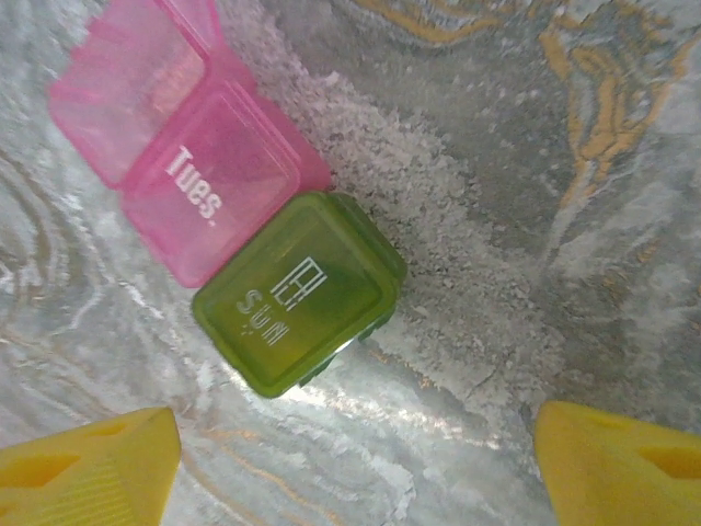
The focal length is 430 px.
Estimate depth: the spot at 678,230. I'd say 8.5 cm.
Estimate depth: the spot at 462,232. I'd say 9.7 cm.
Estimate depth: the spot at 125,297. I'd say 12.9 cm.
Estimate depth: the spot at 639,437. I'd say 7.3 cm.
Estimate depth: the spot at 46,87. I'd say 12.2 cm.
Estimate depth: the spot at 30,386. I'd say 14.9 cm.
